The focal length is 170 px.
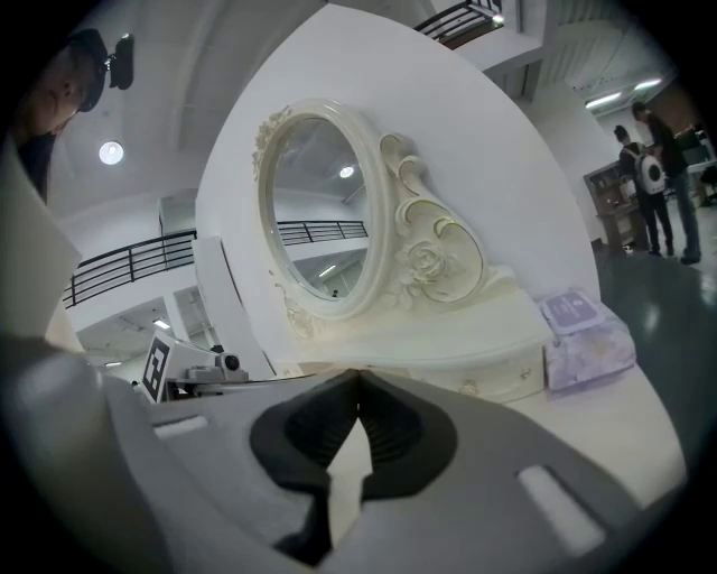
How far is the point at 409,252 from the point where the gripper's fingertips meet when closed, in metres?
0.227

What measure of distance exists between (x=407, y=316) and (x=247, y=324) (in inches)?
53.02

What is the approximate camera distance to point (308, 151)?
0.407 metres

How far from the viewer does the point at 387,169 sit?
0.855ft

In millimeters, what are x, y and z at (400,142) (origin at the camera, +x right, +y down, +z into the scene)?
(71, -252, 238)

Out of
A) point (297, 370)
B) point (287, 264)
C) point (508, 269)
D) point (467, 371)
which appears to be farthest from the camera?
point (287, 264)

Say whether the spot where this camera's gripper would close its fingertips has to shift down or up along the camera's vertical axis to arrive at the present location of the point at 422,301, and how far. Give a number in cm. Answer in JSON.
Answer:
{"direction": "up", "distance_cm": 2.7}

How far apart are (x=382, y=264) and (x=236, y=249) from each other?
1133 millimetres

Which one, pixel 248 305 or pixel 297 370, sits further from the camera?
pixel 248 305

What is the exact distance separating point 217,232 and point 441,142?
1.869 m

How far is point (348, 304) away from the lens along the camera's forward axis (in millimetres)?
406

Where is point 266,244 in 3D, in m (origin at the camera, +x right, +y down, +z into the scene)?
(-0.360, -0.162, 0.590)

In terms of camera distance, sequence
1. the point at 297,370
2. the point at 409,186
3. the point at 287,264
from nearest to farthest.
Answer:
the point at 409,186
the point at 297,370
the point at 287,264

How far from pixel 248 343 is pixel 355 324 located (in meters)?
1.186

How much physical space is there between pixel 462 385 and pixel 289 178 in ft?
2.262

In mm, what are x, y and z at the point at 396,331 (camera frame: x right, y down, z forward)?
(79, 97, 360)

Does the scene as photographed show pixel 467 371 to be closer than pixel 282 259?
Yes

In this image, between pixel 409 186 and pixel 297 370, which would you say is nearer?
pixel 409 186

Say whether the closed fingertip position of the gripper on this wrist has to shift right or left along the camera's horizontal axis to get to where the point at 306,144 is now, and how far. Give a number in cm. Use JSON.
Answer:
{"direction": "left", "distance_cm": 15.0}

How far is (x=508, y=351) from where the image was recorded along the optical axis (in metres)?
0.122

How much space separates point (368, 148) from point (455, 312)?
1.110 feet

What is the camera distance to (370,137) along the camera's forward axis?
0.838 feet

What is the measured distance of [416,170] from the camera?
0.798 ft

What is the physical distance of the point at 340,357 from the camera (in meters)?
0.322

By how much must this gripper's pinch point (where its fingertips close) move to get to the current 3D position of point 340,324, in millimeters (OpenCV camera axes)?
(-50, 55, 372)

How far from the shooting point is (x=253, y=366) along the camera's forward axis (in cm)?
113.7

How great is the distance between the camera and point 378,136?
0.250m
